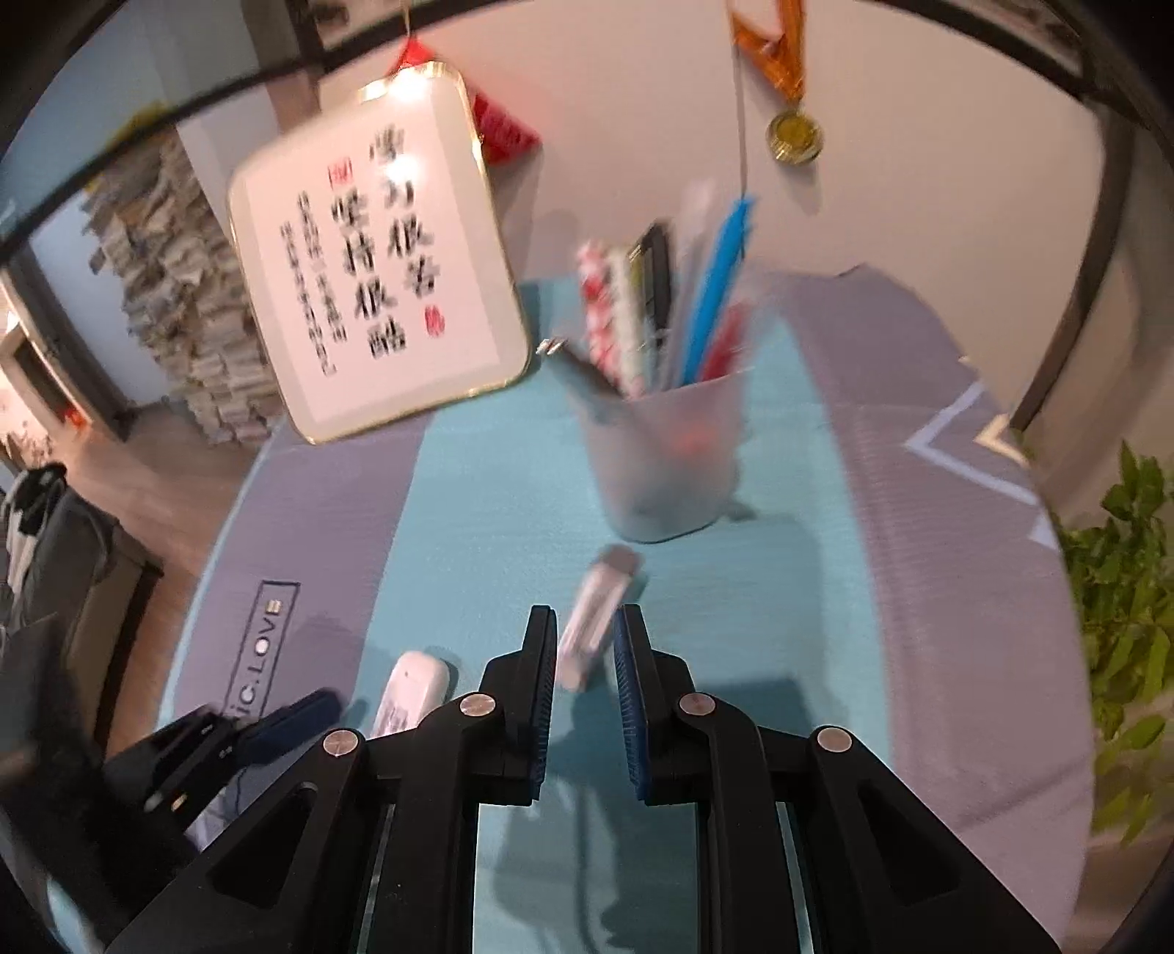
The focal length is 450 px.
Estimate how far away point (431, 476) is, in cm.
26.6
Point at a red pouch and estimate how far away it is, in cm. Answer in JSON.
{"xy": [507, 140], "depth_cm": 37.9}
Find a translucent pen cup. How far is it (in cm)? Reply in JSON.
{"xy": [662, 455], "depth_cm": 16.5}
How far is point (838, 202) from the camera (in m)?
0.38
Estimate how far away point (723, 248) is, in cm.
14.1
